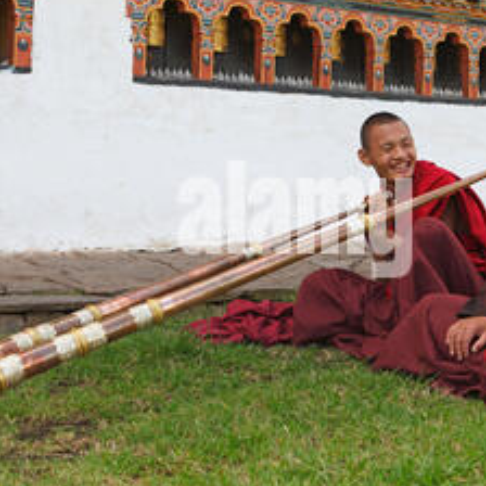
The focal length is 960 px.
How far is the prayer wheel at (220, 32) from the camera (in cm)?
781.8
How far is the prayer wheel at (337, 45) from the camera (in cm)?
859.8
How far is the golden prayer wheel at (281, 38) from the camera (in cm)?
821.1
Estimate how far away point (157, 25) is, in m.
7.574
